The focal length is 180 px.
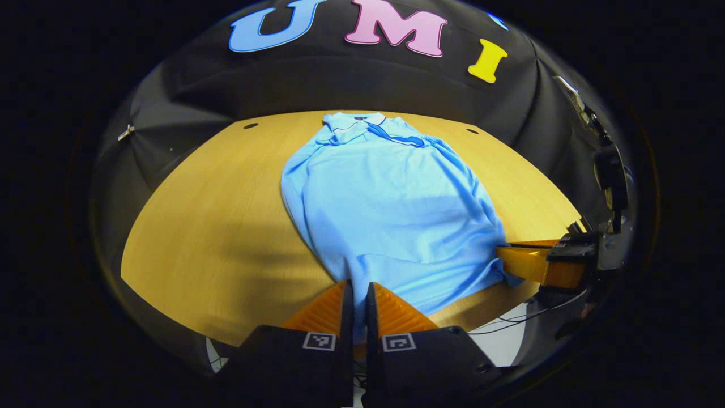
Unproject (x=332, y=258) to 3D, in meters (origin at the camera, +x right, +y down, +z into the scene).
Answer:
(-0.027, 0.053, 0.158)

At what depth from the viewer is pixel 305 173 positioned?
0.260 metres

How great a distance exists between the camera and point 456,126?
1.903 ft

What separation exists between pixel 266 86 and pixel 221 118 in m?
0.242

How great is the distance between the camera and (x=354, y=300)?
114mm

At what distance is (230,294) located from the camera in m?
0.118

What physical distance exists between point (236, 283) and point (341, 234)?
123mm

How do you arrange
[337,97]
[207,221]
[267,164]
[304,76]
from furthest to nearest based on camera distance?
[337,97]
[304,76]
[267,164]
[207,221]

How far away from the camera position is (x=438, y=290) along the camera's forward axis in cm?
13.8

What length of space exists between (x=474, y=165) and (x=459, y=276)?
0.311 meters

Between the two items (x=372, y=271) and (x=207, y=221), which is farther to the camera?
(x=207, y=221)

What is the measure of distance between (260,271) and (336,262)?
0.248ft

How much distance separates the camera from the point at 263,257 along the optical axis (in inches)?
6.10

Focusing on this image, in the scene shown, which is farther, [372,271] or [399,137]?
[399,137]

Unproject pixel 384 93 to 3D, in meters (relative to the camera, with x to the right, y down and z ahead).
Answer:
(0.085, -0.468, 0.532)

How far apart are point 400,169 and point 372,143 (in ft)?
0.369

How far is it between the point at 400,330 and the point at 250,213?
0.692ft

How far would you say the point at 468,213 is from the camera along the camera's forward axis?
8.54 inches

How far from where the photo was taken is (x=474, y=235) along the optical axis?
18.4 centimetres

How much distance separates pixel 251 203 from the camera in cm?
20.7

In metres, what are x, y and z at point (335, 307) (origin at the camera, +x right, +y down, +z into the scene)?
(-0.016, 0.070, 0.095)

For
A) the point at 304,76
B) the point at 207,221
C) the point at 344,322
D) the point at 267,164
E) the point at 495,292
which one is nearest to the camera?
the point at 344,322

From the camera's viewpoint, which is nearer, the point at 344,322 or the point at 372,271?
the point at 344,322
